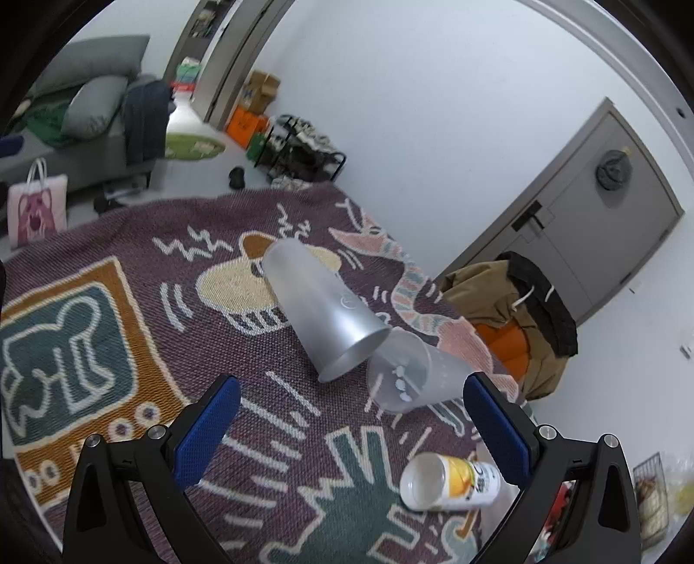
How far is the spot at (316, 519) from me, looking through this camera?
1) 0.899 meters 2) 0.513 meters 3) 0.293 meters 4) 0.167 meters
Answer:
4) 0.167 meters
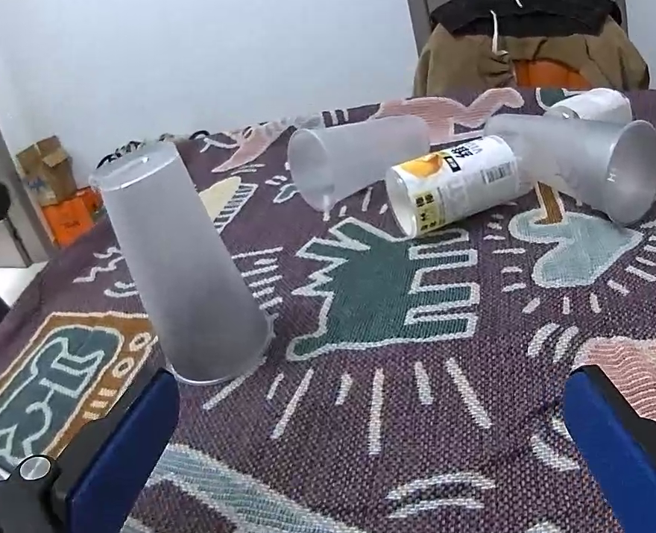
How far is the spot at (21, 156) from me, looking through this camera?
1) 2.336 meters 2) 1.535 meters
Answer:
1) 2.336 meters
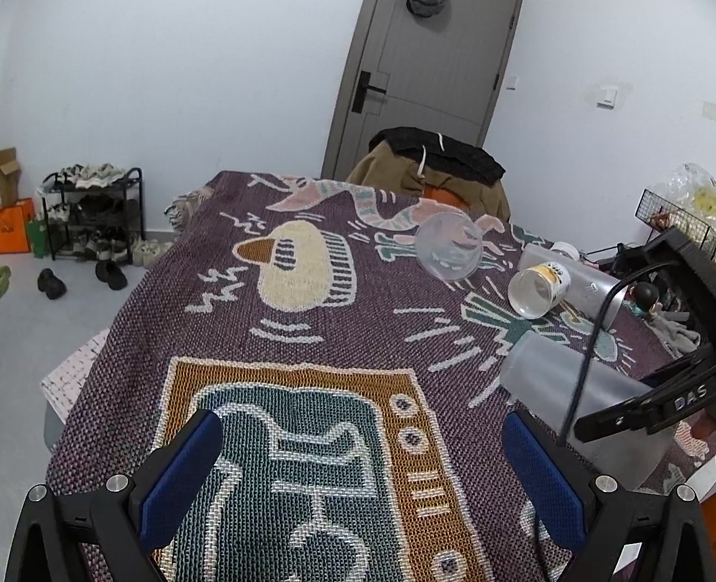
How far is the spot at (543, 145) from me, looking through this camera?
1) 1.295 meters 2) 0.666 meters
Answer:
1) 1.295 meters
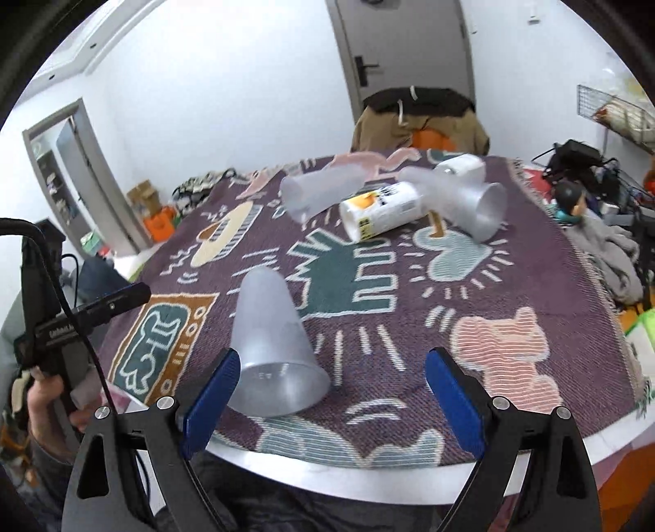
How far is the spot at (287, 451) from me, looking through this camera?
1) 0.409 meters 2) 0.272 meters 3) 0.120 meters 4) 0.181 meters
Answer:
4) 0.181 meters
